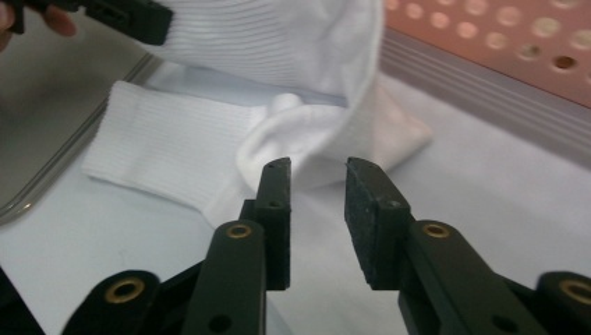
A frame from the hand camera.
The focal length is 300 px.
- the spot at pixel column 241, row 63 camera distance (centimeters): 17.4
- closest to lens, the spot at pixel column 522, row 260 or the spot at pixel column 218, row 144: spot at pixel column 522, row 260
- the spot at pixel column 243, row 143 camera distance (centimeters): 17.8
- camera depth of the spot at pixel column 39, row 246 (centimeters): 19.2
- the spot at pixel column 98, row 55 depth value (centimeters): 24.5
- camera-to-spot at pixel column 339, row 200 distance (centimeters): 16.0
- the spot at pixel column 339, row 200–the spot at pixel column 241, row 63 distance (centimeters): 9.5
- the spot at pixel column 39, row 246–the spot at pixel column 243, row 143 distance (centimeters): 14.8
